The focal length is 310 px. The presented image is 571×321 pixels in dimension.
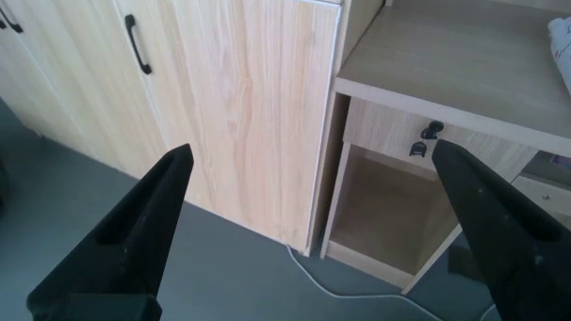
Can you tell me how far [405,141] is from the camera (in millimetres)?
556

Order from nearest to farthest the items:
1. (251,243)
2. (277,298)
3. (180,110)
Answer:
(180,110)
(277,298)
(251,243)

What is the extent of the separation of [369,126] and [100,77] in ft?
2.478

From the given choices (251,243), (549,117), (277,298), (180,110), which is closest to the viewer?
(549,117)

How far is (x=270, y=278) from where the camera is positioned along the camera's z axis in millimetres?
1014

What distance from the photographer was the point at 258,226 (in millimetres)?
1035

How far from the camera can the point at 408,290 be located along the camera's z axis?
94.0 cm

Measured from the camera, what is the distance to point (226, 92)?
2.158 ft

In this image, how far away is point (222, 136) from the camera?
2.530 ft

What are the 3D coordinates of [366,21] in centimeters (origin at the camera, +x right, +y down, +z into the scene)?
(15.2, -26.4, 58.6)

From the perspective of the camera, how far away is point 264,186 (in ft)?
2.766

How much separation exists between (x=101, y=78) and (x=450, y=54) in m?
0.870

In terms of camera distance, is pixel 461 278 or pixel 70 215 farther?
pixel 70 215

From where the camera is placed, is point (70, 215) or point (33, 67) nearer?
point (33, 67)

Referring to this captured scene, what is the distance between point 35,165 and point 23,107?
26.1cm

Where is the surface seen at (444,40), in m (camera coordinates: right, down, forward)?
(0.308, -0.234, 0.601)

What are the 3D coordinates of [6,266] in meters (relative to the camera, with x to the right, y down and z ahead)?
(-1.002, 0.382, 1.083)

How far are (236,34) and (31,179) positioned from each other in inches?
52.88

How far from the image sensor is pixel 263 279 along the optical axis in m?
1.012

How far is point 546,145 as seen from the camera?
17.32 inches

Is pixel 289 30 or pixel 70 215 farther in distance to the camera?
pixel 70 215

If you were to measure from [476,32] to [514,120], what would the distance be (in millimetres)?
273

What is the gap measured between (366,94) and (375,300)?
0.733 meters
